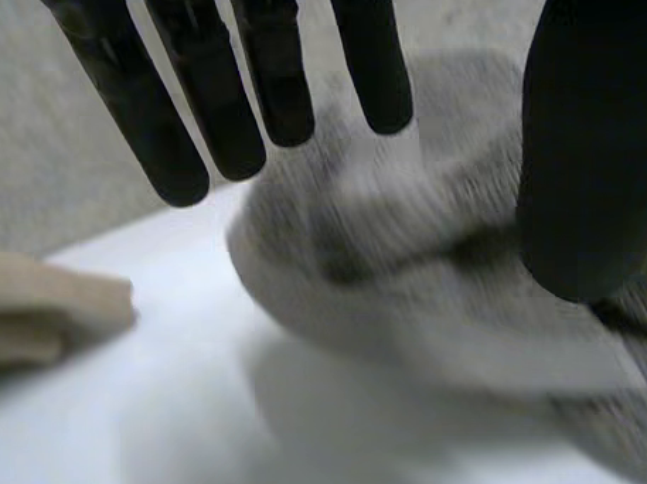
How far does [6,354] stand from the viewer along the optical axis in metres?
0.31

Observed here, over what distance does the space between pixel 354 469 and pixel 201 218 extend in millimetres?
401

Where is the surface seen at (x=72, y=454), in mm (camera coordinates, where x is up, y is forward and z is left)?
(-93, 249, 109)

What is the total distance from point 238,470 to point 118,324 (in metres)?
0.15

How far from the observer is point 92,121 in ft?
1.96

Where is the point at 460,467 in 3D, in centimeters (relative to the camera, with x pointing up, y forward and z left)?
(-7.6, 18.5, -4.6)

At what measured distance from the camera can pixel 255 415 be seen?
238 mm

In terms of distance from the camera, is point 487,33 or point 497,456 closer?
point 497,456

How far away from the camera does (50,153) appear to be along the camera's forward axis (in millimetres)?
588

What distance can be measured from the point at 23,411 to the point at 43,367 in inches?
1.71

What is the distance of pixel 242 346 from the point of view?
294 millimetres

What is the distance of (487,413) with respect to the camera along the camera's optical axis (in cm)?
20.4

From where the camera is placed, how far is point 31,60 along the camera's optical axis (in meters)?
0.56

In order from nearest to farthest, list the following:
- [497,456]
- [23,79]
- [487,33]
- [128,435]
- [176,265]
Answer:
[497,456] < [128,435] < [176,265] < [23,79] < [487,33]

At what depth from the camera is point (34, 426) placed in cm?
28.0

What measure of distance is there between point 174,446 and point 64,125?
458 millimetres

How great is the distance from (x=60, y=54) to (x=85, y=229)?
0.603 feet

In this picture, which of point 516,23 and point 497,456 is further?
point 516,23

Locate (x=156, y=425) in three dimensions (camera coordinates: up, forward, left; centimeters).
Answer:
(-8.2, 25.2, 7.4)

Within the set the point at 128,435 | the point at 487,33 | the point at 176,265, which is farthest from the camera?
the point at 487,33

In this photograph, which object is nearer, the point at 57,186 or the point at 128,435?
the point at 128,435

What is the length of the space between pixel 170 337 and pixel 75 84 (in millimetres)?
377

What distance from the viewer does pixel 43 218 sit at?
59.8cm
